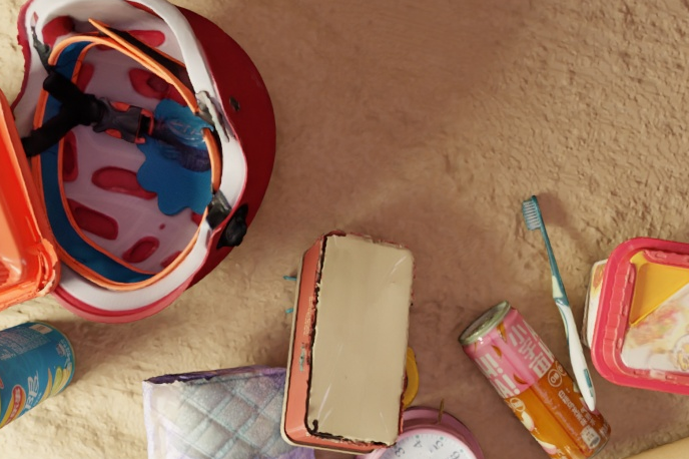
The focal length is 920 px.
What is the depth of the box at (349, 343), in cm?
73.4
